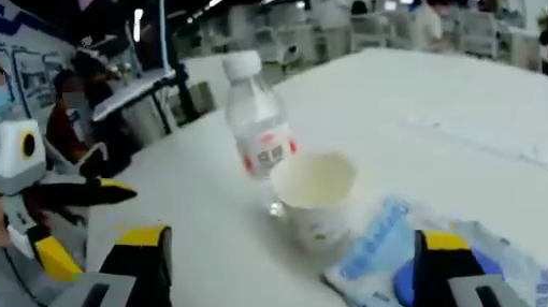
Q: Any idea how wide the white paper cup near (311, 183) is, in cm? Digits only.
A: 5.7
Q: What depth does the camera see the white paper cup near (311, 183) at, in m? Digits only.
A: 0.181
